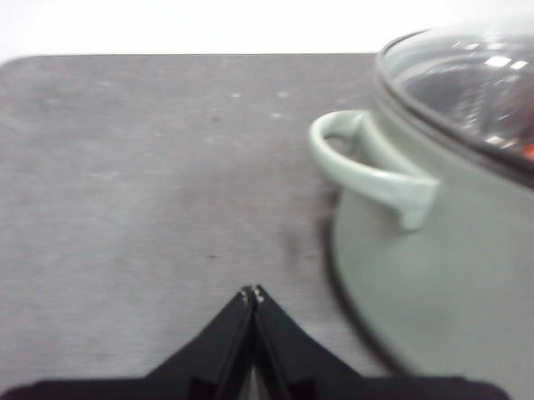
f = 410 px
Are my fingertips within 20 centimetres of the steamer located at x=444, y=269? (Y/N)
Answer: Y.
